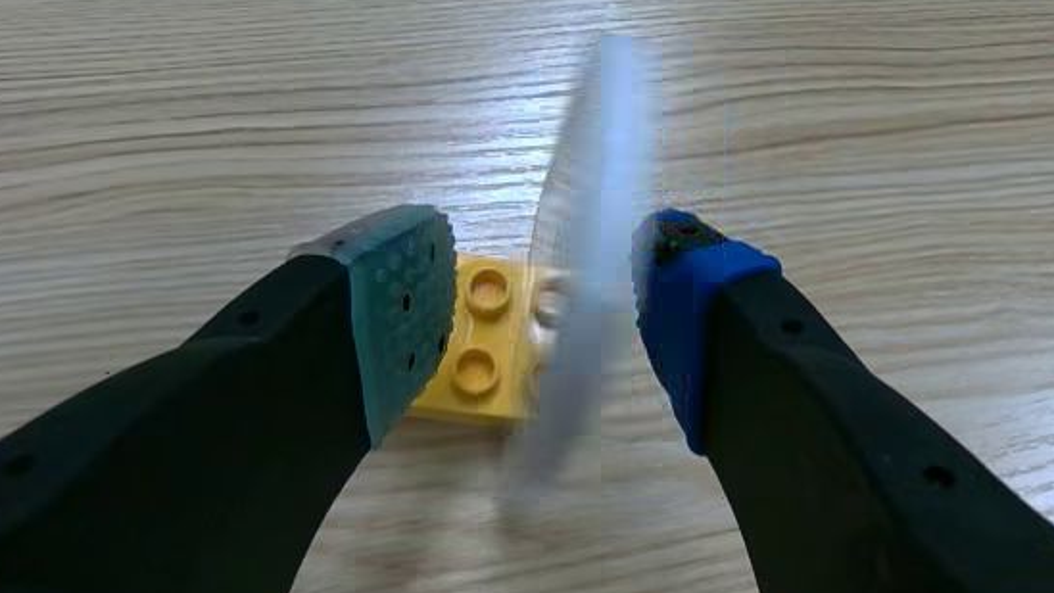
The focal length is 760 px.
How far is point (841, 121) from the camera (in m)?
0.226
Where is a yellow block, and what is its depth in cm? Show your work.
Location: (482, 384)
Endpoints: (470, 423), (490, 257)
Size in pixels = √((490 − 470)² + (423 − 257)²) = 167 px
Physical size ≈ 3.6 cm
Distance from the camera = focal length × physical size ÷ size in pixels = 760 × 3.6 ÷ 167 = 16.4 cm
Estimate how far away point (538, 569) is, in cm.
16.6
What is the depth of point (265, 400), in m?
0.072
